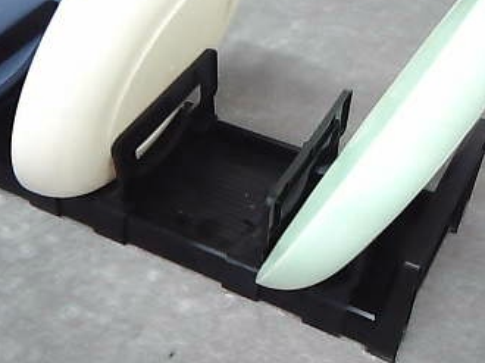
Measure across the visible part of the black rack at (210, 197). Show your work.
Real size: about 12.9 cm
Opposite edges: (130, 242), (212, 52)
Size in pixels = sqrt((212 - 130)^2 + (242 - 52)^2) = 207 px
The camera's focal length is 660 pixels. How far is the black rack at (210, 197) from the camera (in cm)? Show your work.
Depth = focal length * real size / size in pixels = 660 * 12.9 / 207 = 41.1 cm
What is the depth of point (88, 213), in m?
0.409
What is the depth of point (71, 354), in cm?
35.9
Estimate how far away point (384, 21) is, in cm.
56.7
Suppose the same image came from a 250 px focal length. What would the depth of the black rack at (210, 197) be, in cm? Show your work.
Depth = focal length * real size / size in pixels = 250 * 12.9 / 207 = 15.6 cm
